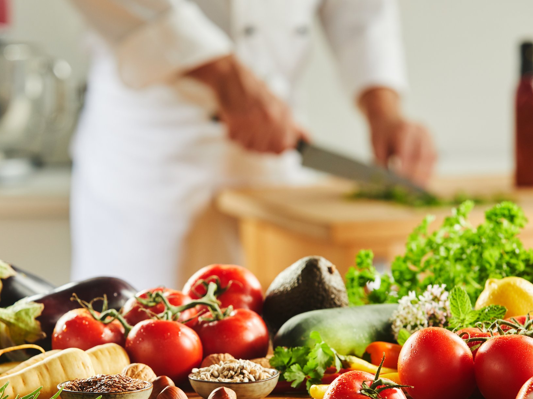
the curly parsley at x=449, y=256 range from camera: 1.3 meters
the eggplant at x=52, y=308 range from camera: 1.3 meters
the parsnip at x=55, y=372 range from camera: 1.1 meters
